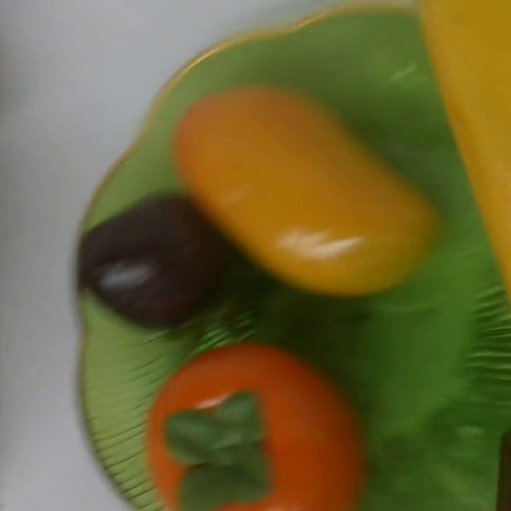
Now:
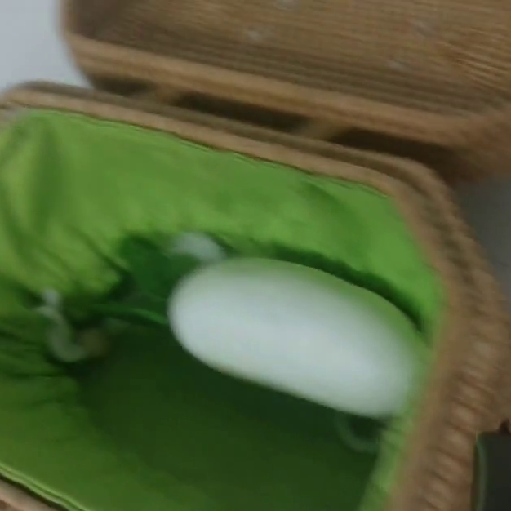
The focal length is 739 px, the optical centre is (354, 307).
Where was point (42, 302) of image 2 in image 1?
out of view
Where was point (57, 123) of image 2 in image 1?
out of view
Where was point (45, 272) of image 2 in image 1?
out of view
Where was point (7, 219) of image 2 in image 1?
out of view
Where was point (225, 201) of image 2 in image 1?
out of view
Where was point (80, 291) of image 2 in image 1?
out of view
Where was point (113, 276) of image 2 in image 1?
out of view
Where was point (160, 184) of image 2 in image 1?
out of view
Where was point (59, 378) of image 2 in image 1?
out of view
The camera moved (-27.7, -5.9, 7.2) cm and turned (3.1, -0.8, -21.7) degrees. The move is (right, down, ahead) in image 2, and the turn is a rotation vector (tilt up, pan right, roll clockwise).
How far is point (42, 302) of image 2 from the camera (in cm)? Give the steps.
Same point in image 1: out of view, so can't triangulate
Estimated depth ≈ 36.7 cm
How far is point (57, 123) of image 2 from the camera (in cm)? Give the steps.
Same point in image 1: out of view, so can't triangulate
Estimated depth ≈ 31.6 cm
